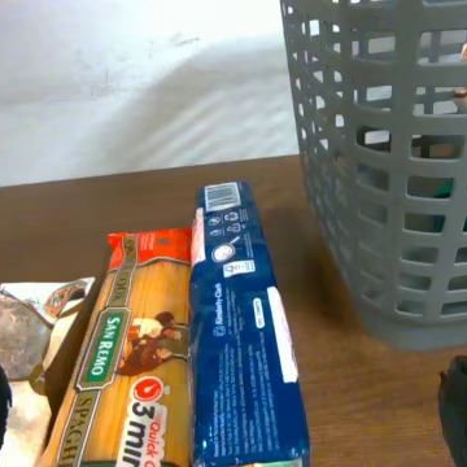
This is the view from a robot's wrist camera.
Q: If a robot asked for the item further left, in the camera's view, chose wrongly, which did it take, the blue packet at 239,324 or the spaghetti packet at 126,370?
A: the blue packet
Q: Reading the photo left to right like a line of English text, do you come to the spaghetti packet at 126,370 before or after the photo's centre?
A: before
